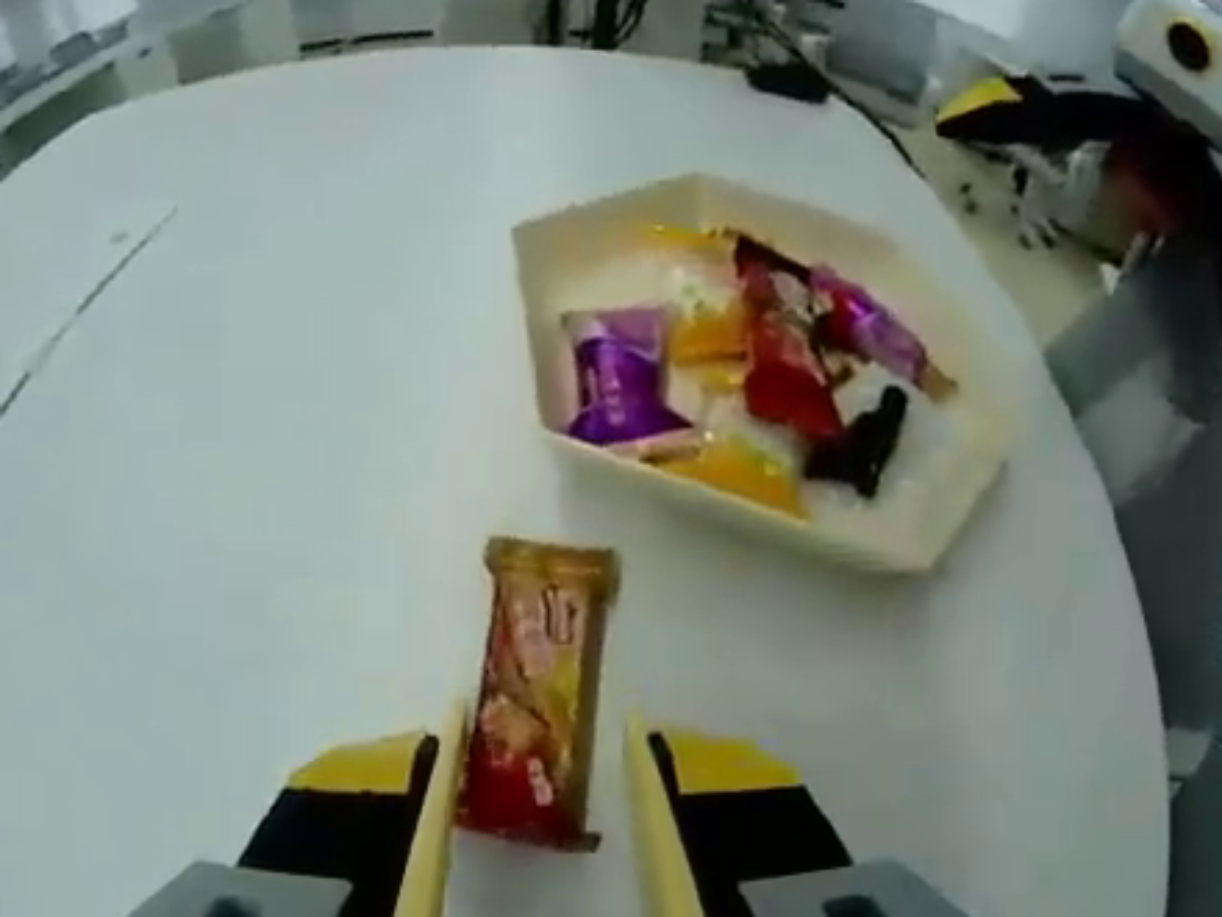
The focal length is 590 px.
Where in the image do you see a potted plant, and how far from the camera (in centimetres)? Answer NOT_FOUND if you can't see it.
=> NOT_FOUND
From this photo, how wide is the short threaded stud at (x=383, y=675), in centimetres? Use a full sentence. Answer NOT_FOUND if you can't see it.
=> NOT_FOUND
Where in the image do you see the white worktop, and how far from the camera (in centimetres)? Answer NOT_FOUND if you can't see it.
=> (x=159, y=523), 18.2 cm
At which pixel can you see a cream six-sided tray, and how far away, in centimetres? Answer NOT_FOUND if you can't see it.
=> (x=909, y=537), 15.8 cm
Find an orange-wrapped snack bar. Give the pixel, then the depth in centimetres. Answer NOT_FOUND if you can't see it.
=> (x=537, y=690), 13.9 cm
